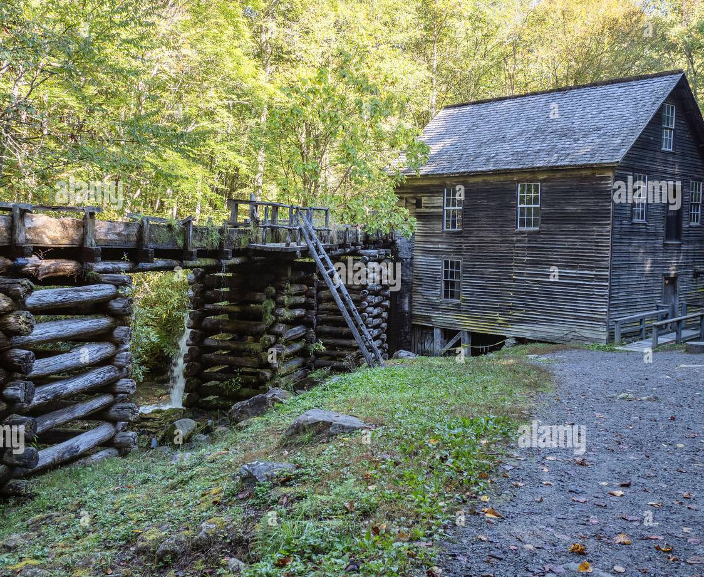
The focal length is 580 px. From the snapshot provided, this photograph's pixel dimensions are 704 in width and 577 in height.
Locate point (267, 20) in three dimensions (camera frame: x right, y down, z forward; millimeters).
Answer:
(-3763, -11892, 26238)

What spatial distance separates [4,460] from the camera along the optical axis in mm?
7441

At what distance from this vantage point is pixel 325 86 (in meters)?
19.0

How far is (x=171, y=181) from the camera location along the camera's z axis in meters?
16.3

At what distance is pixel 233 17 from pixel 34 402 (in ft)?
63.2

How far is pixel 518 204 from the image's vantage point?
2197 centimetres

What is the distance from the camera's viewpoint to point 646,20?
37.0 metres

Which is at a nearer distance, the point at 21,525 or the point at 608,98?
the point at 21,525

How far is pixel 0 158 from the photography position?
13.4 m

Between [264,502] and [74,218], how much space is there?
5.33m

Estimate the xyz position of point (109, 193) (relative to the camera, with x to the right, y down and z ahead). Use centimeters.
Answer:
(-734, -287, 1789)

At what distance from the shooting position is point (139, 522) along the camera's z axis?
20.8 ft

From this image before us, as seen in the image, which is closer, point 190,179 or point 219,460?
point 219,460

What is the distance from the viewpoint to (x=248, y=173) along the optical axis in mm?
22979

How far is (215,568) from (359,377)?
8.41 meters

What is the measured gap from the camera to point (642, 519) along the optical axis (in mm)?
5696

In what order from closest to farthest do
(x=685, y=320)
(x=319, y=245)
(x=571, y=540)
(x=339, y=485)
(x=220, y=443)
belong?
(x=571, y=540), (x=339, y=485), (x=220, y=443), (x=319, y=245), (x=685, y=320)

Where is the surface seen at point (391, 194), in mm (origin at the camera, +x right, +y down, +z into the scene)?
(1359, -3240, 20082)

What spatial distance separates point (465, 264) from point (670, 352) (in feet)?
27.4

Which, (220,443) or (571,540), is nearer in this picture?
(571,540)

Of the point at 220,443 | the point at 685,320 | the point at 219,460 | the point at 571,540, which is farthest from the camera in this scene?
the point at 685,320

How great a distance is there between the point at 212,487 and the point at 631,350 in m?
15.9

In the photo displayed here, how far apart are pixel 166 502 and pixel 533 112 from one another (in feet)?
72.0
